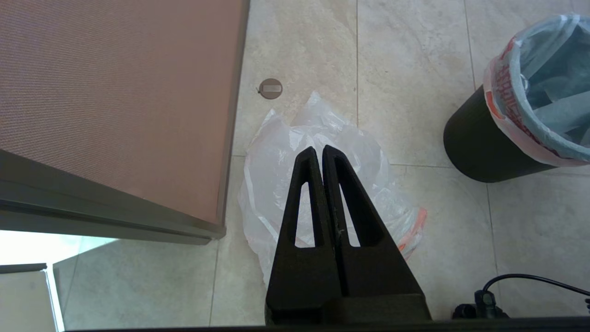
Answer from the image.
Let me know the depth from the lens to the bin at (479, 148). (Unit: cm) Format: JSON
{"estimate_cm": 61.5}
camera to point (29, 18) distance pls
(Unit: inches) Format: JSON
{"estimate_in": 6.6}
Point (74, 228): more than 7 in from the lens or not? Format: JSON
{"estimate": true}
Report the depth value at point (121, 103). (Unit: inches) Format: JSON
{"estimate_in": 10.2}
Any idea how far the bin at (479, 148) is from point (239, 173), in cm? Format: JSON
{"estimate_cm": 52.0}
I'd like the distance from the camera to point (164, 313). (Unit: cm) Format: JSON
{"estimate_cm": 61.3}
